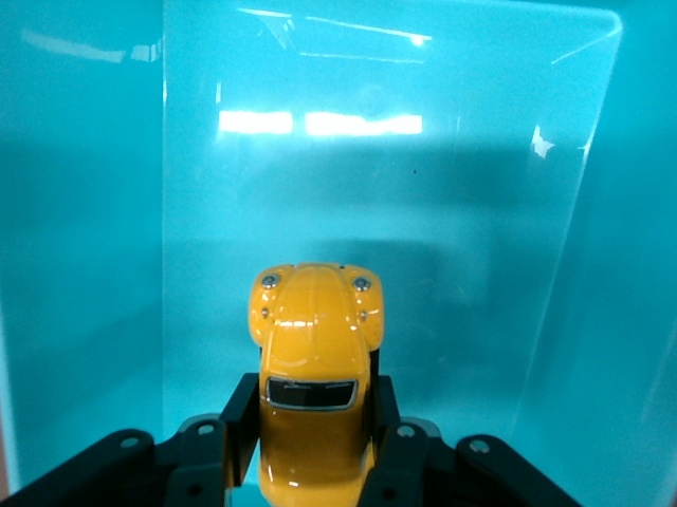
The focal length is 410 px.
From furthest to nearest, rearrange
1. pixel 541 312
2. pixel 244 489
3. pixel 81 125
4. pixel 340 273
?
pixel 244 489
pixel 541 312
pixel 81 125
pixel 340 273

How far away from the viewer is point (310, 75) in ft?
0.68

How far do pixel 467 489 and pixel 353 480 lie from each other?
0.04m

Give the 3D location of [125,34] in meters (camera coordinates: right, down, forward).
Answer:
(-0.099, -0.103, 0.187)

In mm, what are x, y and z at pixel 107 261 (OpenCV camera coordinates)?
(-111, 2, 194)

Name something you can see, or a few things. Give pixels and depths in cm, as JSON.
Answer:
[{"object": "small orange-yellow beetle-shaped toy car", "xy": [313, 358], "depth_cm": 13.2}]

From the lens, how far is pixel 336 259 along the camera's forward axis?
225 millimetres

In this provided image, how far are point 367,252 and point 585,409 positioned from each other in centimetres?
12.9

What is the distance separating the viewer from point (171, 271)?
23.7 centimetres

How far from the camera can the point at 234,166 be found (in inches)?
8.74

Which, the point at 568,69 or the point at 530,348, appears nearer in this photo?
the point at 568,69

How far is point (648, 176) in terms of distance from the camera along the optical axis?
0.555 ft

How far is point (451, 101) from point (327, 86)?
0.06 meters

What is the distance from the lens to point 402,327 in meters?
0.23

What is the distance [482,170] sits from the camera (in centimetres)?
20.7

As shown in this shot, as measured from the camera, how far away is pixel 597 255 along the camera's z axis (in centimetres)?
19.2

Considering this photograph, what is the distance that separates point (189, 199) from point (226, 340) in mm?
86

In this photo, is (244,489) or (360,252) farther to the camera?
(244,489)
